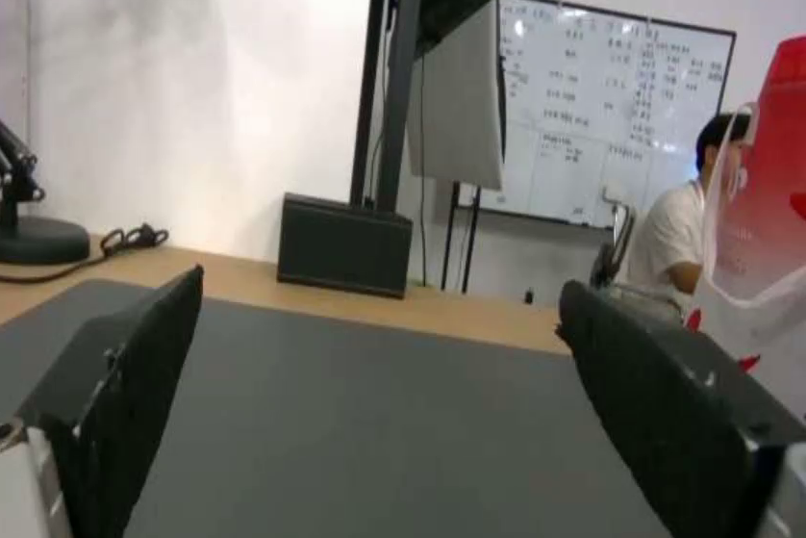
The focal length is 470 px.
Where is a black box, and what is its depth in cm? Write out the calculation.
Pixel: (336, 244)
Edges: (281, 237), (408, 255)
Size in the image = sqrt((408 - 281)^2 + (255 - 237)^2) = 128 px
Physical size ≈ 19.3 cm
Depth = focal length * physical size / size in the image = 470 * 19.3 / 128 = 70.9 cm
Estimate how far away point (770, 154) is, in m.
0.403
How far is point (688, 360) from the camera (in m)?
0.090
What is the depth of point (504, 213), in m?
2.976
